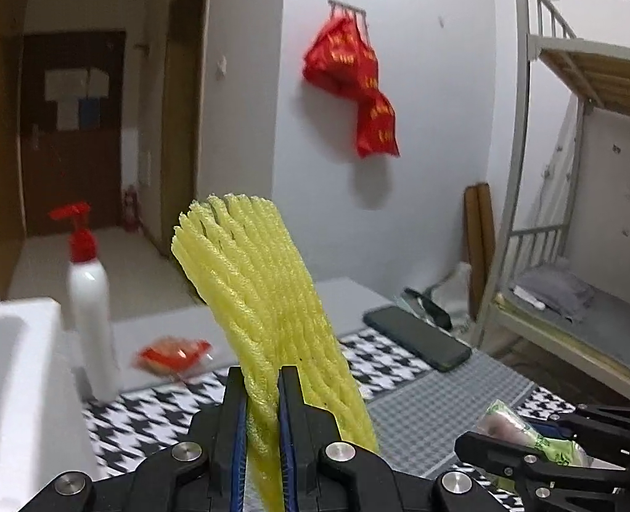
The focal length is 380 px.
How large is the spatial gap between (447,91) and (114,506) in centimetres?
216.4

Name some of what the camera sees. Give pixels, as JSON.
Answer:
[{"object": "yellow foam net", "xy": [259, 295]}]

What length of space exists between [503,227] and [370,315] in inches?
39.83

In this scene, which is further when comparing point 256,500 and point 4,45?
point 4,45

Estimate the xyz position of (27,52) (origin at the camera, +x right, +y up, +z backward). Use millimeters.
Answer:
(-2533, 1974, -2365)

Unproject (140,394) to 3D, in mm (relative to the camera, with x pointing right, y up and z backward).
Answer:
(-179, -145, -346)

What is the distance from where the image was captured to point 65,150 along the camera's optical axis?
291.3 centimetres

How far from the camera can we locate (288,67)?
4.215 ft

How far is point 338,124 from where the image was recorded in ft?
4.901

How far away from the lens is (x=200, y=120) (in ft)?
6.311

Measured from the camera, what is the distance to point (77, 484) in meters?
0.055

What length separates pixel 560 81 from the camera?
1744 mm

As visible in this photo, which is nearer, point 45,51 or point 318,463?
point 318,463

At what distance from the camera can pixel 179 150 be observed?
257.4 centimetres

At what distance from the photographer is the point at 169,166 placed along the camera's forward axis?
8.518ft

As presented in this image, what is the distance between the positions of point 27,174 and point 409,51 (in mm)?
3327

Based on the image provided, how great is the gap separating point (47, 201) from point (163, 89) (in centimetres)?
168.7

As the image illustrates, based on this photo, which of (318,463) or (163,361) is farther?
(163,361)
